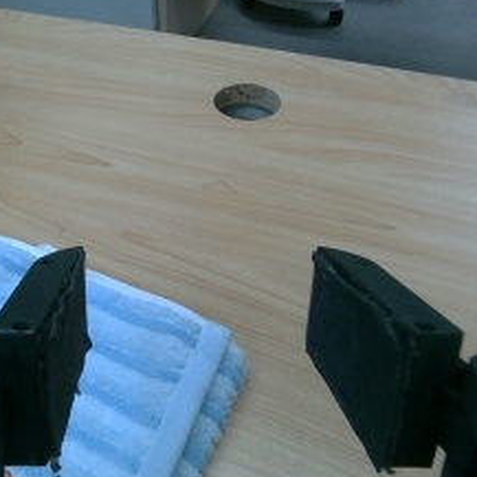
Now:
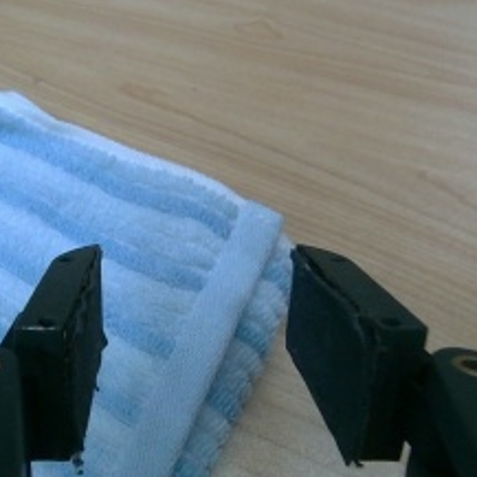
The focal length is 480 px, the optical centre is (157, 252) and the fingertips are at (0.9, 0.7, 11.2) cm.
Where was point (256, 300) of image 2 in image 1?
[214, 387]
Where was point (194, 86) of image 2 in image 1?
[174, 232]
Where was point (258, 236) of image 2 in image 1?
[214, 345]
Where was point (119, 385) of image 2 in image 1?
[126, 448]
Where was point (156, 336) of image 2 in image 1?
[150, 414]
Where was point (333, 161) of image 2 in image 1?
[271, 285]
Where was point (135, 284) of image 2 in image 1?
[135, 380]
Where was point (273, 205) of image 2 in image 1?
[228, 321]
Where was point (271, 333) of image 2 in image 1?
[226, 409]
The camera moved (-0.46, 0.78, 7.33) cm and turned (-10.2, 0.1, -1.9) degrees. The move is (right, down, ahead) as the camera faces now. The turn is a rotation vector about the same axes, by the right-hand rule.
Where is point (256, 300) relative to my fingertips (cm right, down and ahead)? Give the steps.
In image 1: (214, 387)
Lens distortion: small
Corrected for the turn = (214, 387) rotated by (10.2, -0.1, 1.9) degrees = (208, 300)
Shift in x = 208 - 256 = -48 px
Pixels from centre = 208 - 157 = 51 px
Depth = (focal length * move right - pixels from centre * move ahead) / shift = (480 * (-0.46) - 51 * 7.33) / (-48) = (-220.8 - 373.83) / (-48) = -594.63 / (-48) = 12.4 cm
Right of the camera = (x - centre x) * depth / focal length = (256 - 157) * 12.4 / 480 = 2.6 cm
Down from the camera = (y - centre y) * depth / focal length = (300 - 252) * 12.4 / 480 = 1.2 cm
From the fingertips = (right, down, depth) - fingertips = (2.6, 1.2, 12.4) - (0.9, 0.7, 11.2) = (1.7, 0.5, 1.2) cm
Between the fingers? maybe
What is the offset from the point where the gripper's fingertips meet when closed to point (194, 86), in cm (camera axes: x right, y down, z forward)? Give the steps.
In image 1: (174, 232)
Lens distortion: small
Corrected for the turn = (174, 232) rotated by (10.2, -0.1, 1.9) degrees = (176, 145)
Shift in y = 145 - 86 = 59 px
Pixels from centre = 145 - 252 = -107 px
Depth = (focal length * move down - pixels from centre * move ahead) / shift = (480 * 0.78 - (-107) * 7.33) / 59 = (374.4 - (-784.31)) / 59 = 1158.71 / 59 = 19.6 cm
Right of the camera = (x - centre x) * depth / focal length = (194 - 157) * 19.6 / 480 = 1.5 cm
Down from the camera = (y - centre y) * depth / focal length = (86 - 252) * 19.6 / 480 = -6.8 cm
From the fingertips = (right, down, depth) - fingertips = (1.5, -6.8, 19.6) - (0.9, 0.7, 11.2) = (0.6, -7.5, 8.4) cm
Between the fingers? no
